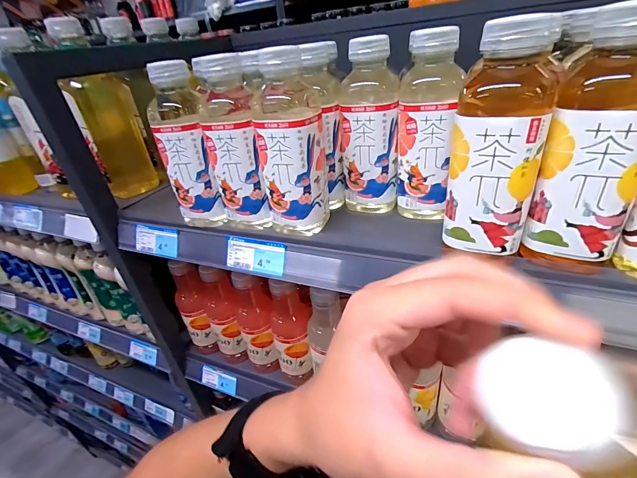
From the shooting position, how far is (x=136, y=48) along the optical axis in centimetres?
52.2

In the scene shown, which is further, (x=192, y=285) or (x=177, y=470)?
(x=192, y=285)

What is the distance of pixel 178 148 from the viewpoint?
36.9 cm

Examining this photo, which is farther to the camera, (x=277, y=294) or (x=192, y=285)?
(x=192, y=285)

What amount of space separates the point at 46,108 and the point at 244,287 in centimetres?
34.3

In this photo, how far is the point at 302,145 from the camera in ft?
1.034

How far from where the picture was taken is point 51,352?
1077mm

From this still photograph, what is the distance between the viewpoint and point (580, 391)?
10.3cm

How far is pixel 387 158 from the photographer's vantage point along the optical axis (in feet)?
1.175

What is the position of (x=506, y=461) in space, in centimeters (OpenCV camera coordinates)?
(6.1, 7.2, 10.4)

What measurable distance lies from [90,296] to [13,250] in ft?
0.772

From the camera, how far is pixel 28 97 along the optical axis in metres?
0.390

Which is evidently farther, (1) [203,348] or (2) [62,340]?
(2) [62,340]

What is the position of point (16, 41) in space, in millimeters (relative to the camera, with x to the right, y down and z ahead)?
(-466, -304, 497)

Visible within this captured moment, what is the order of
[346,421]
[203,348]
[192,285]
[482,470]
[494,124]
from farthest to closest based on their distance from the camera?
[203,348] → [192,285] → [494,124] → [346,421] → [482,470]

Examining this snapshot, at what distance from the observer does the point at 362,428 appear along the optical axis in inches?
5.63

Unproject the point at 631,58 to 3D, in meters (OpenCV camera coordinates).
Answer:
(0.201, -0.116, 0.207)

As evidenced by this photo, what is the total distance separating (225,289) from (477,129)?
0.429 meters

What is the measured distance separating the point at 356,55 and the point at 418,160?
0.412ft

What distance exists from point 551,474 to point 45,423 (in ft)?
8.447

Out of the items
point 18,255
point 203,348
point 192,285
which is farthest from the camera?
point 18,255

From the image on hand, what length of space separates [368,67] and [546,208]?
21.5 centimetres

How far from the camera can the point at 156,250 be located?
452mm
